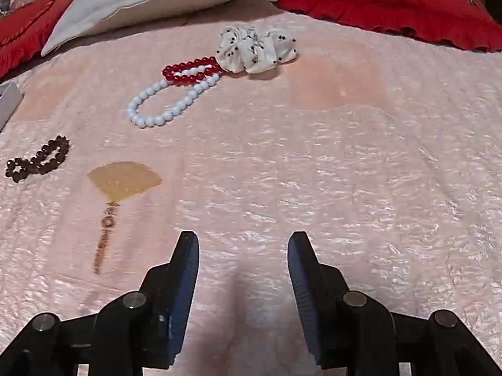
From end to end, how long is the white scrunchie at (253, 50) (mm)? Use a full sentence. The physical length of the white scrunchie at (253, 50) comes to roughly 87 millimeters.
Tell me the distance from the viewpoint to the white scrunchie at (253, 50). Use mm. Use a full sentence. From the viewpoint of this photo, the white scrunchie at (253, 50) is 299 millimeters away.
